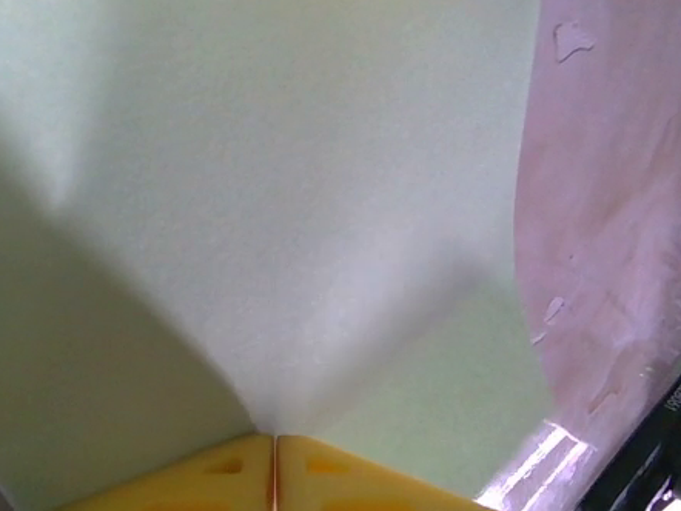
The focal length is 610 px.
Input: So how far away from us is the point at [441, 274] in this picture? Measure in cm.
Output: 11
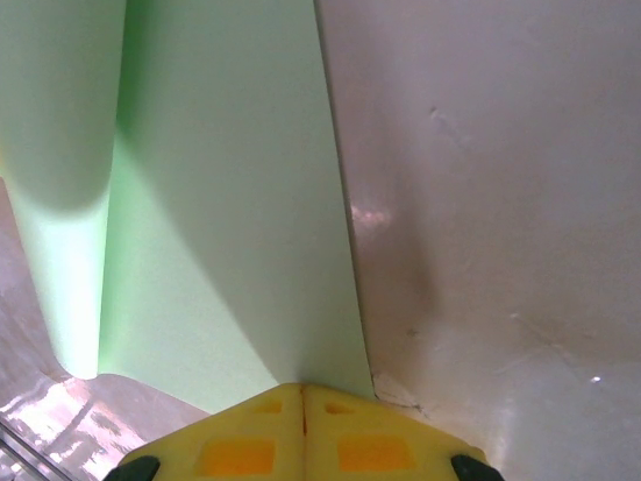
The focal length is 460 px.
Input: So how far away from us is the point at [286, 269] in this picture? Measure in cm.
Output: 8
